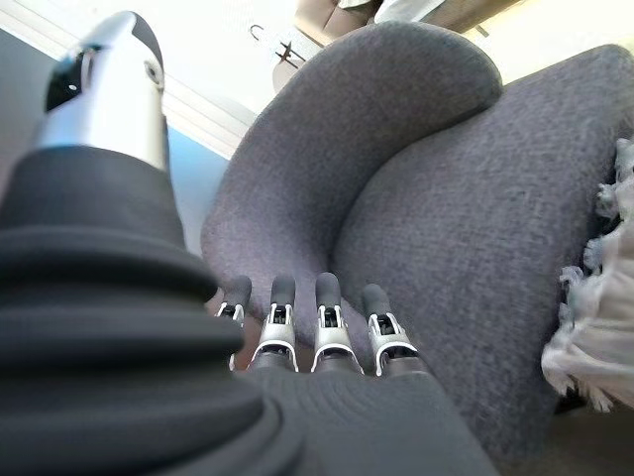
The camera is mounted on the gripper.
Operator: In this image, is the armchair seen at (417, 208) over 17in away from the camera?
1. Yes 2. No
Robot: 1
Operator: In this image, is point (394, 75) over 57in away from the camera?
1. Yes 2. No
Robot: 2
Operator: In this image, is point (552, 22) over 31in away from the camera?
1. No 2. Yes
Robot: 2
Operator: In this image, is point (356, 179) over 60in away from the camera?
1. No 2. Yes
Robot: 1
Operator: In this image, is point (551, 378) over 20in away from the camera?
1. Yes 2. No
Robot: 2
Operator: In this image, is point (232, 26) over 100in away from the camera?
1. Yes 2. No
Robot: 2
